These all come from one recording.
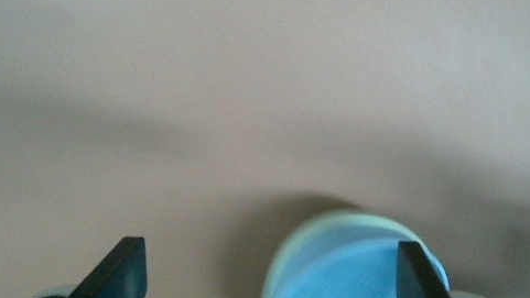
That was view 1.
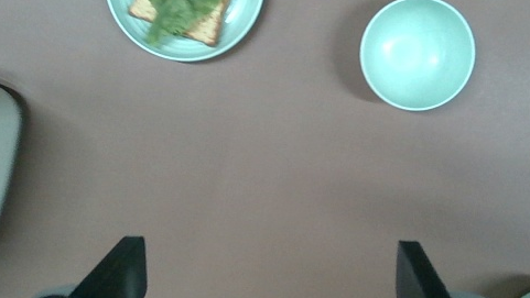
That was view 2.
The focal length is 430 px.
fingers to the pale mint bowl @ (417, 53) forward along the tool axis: 40 cm.
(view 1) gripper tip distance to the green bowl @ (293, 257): 15 cm.
